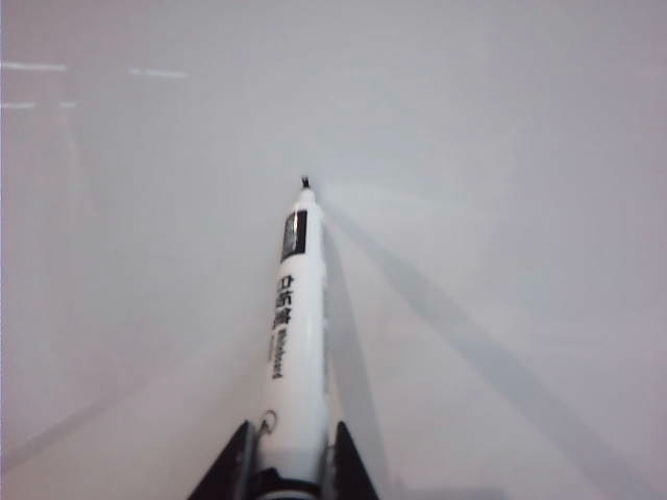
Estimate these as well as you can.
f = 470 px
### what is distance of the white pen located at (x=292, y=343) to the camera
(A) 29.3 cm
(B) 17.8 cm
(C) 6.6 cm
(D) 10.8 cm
D

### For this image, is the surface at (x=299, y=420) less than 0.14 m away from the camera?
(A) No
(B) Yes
B

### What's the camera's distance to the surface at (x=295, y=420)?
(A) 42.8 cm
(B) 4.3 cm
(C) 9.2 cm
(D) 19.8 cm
C

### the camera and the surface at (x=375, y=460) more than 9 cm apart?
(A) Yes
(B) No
A

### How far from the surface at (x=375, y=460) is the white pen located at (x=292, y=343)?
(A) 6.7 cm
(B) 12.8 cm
B

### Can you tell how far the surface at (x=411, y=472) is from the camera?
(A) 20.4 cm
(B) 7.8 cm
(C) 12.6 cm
A

